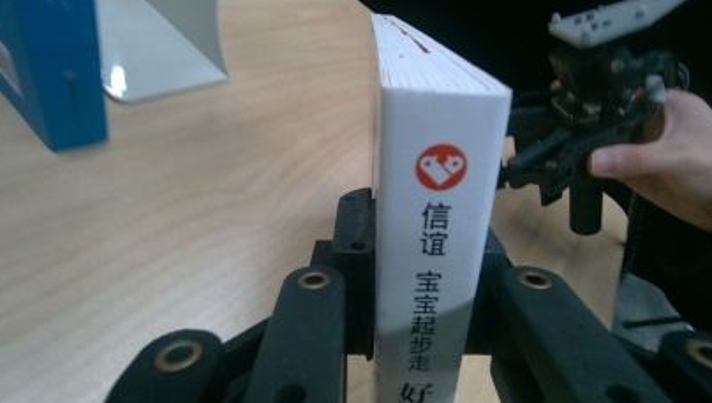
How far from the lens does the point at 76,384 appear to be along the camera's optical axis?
0.489ft

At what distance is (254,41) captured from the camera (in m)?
0.349

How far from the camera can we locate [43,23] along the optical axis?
0.515ft

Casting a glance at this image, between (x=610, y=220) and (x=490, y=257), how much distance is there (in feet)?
1.355

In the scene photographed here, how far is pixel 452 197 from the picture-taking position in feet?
0.204

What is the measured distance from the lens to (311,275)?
0.250ft

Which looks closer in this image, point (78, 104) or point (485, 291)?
point (485, 291)

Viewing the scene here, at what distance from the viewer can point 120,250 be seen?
0.186 meters

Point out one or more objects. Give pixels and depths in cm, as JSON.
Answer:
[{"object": "red logo", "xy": [441, 168], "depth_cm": 6.0}]

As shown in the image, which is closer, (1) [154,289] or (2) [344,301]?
(2) [344,301]

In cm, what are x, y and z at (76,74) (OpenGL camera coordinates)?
(-13.2, 6.0, -18.1)

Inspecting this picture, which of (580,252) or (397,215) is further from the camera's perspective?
(580,252)

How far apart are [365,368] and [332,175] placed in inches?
5.34

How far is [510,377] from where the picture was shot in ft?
0.234

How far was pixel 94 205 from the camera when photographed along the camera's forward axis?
0.195m

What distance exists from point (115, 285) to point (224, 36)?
0.798ft

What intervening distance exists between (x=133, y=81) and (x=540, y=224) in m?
0.349

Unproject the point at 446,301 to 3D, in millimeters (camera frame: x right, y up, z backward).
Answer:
(17, -19, -71)
